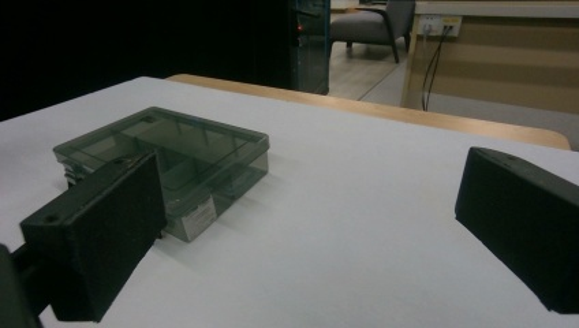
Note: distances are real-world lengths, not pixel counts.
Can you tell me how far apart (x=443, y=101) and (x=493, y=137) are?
4.052 feet

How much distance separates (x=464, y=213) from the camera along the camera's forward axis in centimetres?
9.0

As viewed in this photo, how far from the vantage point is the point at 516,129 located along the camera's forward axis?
43.4 cm

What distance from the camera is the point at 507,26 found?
1193 millimetres

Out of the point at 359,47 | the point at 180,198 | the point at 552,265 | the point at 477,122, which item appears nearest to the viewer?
the point at 552,265

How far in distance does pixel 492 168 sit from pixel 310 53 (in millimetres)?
1934

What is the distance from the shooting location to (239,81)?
1512mm

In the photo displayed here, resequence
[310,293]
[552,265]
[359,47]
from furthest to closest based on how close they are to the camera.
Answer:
[359,47]
[310,293]
[552,265]

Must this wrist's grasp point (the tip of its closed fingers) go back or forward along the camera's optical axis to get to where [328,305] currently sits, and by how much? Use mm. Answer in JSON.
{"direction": "forward", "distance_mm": 91}

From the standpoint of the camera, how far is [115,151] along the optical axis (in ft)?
1.058

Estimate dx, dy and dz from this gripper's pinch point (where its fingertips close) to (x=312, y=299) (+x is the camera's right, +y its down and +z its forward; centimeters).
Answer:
(0.7, 8.9, 9.5)

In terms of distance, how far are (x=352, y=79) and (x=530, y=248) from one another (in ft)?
9.446

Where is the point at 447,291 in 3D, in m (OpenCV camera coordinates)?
(0.110, 0.089, 0.206)

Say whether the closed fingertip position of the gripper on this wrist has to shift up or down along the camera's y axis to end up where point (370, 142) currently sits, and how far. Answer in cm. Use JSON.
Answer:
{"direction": "up", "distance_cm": 3.4}

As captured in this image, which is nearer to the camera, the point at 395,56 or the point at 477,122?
the point at 477,122

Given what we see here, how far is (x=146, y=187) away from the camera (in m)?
0.080

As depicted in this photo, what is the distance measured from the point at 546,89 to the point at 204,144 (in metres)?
1.490

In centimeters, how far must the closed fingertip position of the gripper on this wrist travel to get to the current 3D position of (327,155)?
26.0

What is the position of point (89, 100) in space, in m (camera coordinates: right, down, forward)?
(-0.390, -0.124, 0.576)

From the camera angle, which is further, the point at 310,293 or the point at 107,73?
the point at 107,73

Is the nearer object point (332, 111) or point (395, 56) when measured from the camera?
point (332, 111)

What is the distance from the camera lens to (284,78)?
1660 millimetres

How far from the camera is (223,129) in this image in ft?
1.138

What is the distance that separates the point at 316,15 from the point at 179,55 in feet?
3.368

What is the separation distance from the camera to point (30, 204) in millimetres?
312

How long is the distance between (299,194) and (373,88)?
2.453m

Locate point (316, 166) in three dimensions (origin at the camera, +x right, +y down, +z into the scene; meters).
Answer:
(0.032, 0.003, 0.349)
